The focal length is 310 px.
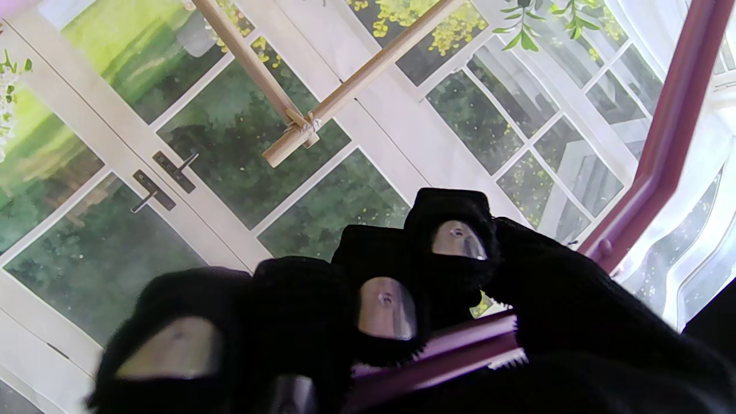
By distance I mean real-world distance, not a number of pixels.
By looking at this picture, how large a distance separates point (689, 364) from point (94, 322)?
2.135ft

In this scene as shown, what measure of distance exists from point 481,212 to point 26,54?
0.632 metres

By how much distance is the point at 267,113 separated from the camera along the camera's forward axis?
0.471 metres

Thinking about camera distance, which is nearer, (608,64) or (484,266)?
(484,266)

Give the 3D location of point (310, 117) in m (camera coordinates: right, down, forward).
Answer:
(-0.038, -0.076, 0.261)

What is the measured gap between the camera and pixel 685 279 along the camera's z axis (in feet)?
2.029

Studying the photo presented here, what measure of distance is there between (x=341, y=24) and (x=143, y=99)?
31.5cm

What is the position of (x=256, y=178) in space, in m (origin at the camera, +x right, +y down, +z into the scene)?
(-0.153, -0.047, 0.483)

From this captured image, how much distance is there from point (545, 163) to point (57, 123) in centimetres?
76.0

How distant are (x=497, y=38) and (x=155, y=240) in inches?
25.30

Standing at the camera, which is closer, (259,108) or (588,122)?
(259,108)

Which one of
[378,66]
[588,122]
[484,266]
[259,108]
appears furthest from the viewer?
[588,122]

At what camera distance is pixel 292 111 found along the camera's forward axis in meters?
0.265

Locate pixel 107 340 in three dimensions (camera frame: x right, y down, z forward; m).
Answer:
(-0.392, 0.208, 0.490)

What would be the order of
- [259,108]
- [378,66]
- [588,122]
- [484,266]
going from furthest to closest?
[588,122], [259,108], [378,66], [484,266]

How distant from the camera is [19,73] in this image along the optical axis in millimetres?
427

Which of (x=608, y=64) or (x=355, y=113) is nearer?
(x=355, y=113)

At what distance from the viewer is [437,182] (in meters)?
0.511

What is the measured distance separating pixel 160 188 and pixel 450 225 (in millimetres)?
494

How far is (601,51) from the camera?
554 millimetres

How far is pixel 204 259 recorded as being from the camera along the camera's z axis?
495mm

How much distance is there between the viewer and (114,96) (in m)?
0.450

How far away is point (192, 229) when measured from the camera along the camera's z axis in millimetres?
486
